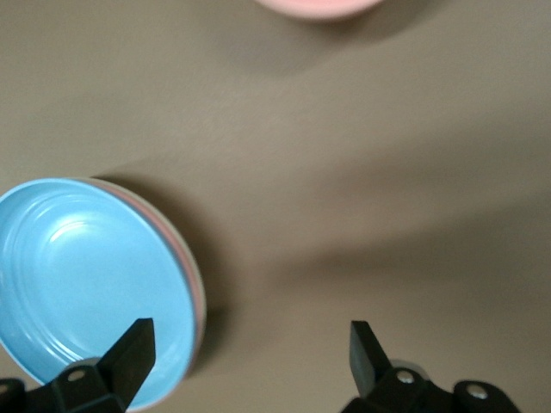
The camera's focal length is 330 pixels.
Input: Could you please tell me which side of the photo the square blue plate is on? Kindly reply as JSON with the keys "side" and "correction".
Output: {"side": "left", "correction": "The blue plate is round, not square."}
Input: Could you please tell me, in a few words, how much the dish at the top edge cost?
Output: Can't tell from the photo.
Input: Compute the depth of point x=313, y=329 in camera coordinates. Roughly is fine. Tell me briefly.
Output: From the lens, point x=313, y=329 is about 0.27 meters away.
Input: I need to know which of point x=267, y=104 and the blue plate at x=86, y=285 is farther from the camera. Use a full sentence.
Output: Of point x=267, y=104 and the blue plate at x=86, y=285, the camera is farther from the blue plate at x=86, y=285.
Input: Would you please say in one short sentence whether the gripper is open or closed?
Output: The gripper is open.
